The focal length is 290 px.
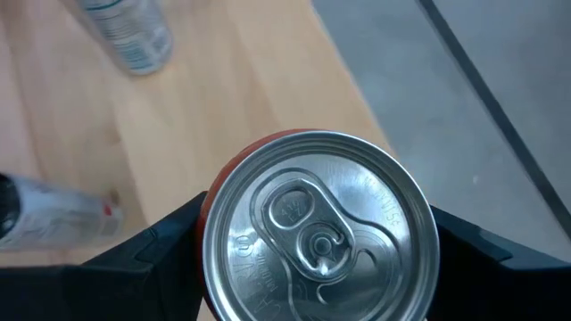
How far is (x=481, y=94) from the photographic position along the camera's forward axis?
1266mm

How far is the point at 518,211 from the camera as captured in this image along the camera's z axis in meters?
1.131

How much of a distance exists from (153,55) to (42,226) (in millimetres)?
155

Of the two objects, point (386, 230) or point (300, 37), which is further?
point (300, 37)

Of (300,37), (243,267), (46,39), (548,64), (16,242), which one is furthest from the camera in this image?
(548,64)

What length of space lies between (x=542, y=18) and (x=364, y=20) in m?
0.869

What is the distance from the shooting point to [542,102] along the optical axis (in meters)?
1.259

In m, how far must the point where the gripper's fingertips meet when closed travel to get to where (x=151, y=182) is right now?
0.158

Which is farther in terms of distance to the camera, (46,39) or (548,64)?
(548,64)

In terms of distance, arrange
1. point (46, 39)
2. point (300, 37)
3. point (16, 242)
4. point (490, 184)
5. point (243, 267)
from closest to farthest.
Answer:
point (243, 267) < point (16, 242) < point (300, 37) < point (46, 39) < point (490, 184)

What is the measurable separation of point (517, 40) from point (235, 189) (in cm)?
178.2

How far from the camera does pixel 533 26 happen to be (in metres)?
1.367

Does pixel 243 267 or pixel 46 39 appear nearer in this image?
pixel 243 267

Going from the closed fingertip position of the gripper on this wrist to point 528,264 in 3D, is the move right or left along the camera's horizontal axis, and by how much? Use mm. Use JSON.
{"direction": "right", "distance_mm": 39}

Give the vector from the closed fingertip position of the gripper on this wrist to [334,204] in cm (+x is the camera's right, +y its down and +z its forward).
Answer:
(0.1, -0.8, -4.5)

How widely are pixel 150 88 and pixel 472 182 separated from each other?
1274 millimetres

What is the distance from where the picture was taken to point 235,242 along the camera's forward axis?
61 mm

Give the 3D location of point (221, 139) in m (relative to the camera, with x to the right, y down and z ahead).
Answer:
(-0.050, -0.015, 0.234)

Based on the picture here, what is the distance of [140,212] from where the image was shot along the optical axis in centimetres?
35.4

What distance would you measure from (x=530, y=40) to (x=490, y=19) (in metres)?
0.206

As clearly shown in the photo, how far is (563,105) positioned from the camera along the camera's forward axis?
1255 millimetres

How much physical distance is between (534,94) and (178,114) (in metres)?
1.604

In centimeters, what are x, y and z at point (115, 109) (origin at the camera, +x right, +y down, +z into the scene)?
(-13.8, -4.0, 23.7)

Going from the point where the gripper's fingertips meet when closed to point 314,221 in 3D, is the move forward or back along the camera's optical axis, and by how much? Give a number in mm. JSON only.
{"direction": "back", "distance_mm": 46}

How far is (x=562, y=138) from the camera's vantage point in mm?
1215

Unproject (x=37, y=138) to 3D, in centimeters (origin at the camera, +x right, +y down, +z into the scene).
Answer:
(-32.0, -2.5, 37.2)

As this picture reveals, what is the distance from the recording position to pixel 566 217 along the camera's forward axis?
44.46 inches
